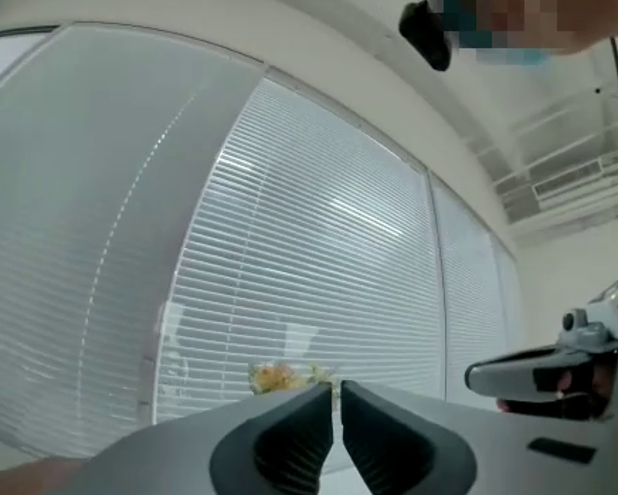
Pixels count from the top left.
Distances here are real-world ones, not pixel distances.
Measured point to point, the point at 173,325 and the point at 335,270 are 0.474 meters apart.
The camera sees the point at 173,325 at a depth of 0.425 meters.
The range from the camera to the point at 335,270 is 0.678 meters.
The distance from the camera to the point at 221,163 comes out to 0.624 meters.
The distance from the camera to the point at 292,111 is 0.858 meters.
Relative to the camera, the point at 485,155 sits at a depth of 2.169 meters.
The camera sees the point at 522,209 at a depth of 2.218 meters.
